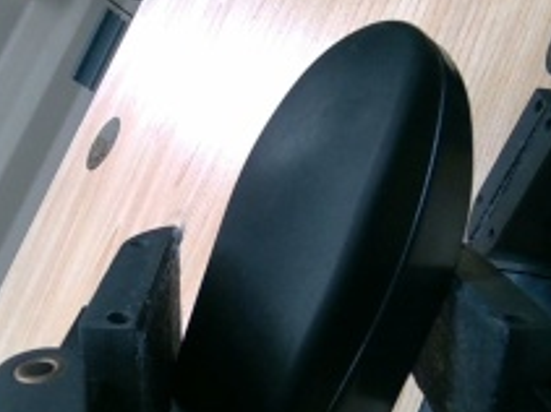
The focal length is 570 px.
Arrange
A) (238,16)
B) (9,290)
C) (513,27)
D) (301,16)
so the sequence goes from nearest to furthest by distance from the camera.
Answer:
(513,27) → (301,16) → (238,16) → (9,290)

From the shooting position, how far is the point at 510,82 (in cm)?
19.9

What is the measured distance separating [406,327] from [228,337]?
2.5 cm

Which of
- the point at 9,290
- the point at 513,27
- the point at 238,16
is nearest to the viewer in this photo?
the point at 513,27

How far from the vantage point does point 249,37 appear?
1.157ft

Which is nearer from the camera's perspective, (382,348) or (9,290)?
(382,348)

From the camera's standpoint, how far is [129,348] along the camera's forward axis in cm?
6.9

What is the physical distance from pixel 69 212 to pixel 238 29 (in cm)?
20.5

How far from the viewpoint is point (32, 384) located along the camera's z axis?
6.2 cm

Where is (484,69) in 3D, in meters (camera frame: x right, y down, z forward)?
(0.073, -0.048, 0.210)

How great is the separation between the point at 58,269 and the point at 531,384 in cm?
39.9

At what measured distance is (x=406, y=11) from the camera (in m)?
0.255

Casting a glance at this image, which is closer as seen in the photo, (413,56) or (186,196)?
(413,56)

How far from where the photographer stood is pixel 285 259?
7.8 centimetres

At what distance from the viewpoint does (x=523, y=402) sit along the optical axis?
0.235 feet

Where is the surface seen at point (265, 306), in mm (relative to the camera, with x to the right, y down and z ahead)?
(-2, 14, 78)

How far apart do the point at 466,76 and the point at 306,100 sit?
142 mm

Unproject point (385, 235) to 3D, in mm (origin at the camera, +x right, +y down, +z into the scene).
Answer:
(13, 4, 70)

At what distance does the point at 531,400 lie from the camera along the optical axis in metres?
0.071

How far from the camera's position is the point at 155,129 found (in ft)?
1.313

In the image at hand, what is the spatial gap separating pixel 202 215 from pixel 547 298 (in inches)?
7.76

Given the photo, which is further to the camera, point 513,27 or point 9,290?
point 9,290
